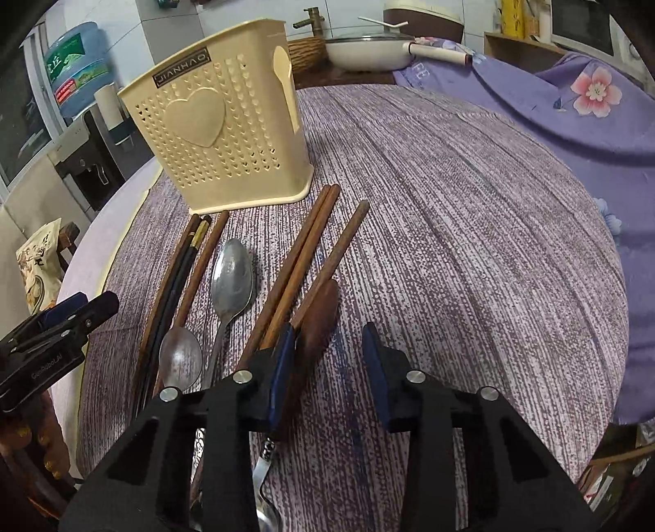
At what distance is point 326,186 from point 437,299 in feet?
0.438

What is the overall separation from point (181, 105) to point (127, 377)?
0.210 m

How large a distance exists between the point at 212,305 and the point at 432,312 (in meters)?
0.138

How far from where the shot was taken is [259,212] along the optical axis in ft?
0.709

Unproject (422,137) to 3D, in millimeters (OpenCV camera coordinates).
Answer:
(114, -152, 261)

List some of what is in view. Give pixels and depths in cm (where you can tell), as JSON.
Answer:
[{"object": "wooden-handled spoon", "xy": [319, 323], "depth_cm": 13.1}, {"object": "purple striped cloth", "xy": [450, 229], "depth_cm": 16.7}, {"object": "purple floral cover", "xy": [573, 102]}]

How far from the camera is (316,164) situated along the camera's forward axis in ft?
0.823

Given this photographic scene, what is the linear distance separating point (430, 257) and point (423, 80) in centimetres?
66.1

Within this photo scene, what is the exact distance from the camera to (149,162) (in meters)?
0.401

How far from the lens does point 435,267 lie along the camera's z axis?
15.0 centimetres

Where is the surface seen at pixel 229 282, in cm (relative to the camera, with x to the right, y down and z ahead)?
(-6.1, 1.1, 14.9)

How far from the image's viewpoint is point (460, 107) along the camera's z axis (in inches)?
12.85

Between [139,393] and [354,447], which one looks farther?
[139,393]

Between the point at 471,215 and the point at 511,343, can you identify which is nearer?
the point at 511,343

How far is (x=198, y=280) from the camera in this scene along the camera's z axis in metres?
0.177

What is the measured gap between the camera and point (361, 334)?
0.435 feet

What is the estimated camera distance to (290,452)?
0.319ft

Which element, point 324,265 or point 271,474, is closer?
point 271,474
